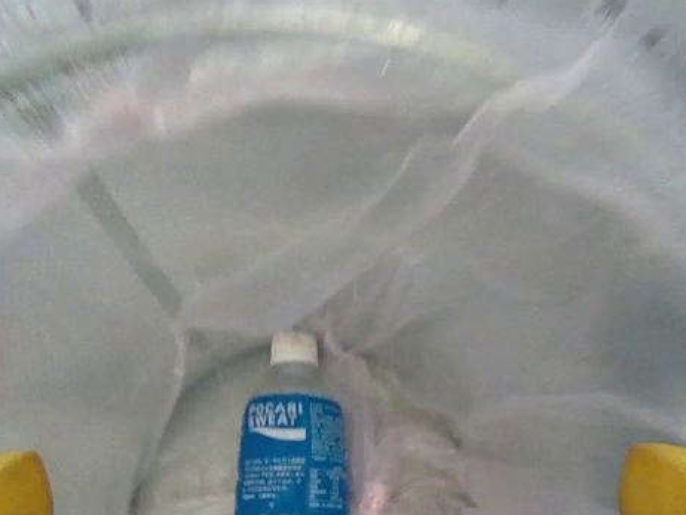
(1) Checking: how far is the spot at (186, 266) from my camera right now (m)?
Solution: 0.25 meters.
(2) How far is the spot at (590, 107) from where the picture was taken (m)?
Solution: 0.15 meters.
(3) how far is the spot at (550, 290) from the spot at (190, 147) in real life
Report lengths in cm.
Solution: 13 centimeters.
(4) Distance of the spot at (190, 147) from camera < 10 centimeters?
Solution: No.
